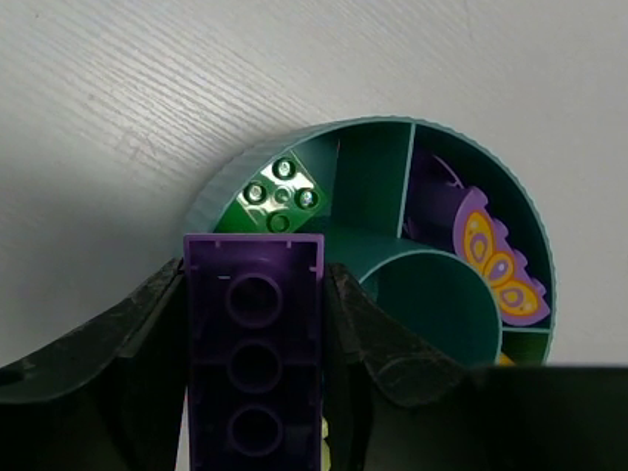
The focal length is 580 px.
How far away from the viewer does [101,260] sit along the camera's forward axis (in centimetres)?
26.9

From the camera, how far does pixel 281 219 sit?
0.798 ft

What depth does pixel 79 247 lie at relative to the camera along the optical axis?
0.265m

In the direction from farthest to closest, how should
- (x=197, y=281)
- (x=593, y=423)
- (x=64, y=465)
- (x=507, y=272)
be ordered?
(x=507, y=272) → (x=197, y=281) → (x=64, y=465) → (x=593, y=423)

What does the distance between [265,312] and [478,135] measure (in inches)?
8.97

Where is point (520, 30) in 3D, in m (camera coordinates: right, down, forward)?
(0.116, -0.115, 0.326)

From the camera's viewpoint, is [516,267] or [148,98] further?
[148,98]

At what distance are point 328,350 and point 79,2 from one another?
0.699 feet

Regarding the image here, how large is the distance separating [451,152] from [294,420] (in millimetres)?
126

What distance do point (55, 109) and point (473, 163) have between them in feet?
0.600

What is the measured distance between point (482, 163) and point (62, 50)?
0.188 metres

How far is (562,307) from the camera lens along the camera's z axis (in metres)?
0.360

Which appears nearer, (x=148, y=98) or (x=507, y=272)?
(x=507, y=272)

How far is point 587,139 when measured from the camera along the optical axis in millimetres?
351

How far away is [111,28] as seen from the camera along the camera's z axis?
0.257 meters

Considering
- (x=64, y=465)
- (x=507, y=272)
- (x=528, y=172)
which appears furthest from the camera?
(x=528, y=172)

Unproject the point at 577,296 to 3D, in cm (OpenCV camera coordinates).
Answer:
(15.9, 3.6, 36.3)

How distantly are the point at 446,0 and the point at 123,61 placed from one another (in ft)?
0.567

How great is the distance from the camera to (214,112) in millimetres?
278

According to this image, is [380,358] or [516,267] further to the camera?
[516,267]

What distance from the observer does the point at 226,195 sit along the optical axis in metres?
0.213

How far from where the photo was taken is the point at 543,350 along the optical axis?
0.239 metres

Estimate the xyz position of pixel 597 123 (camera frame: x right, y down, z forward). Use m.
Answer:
(0.169, -0.067, 0.352)
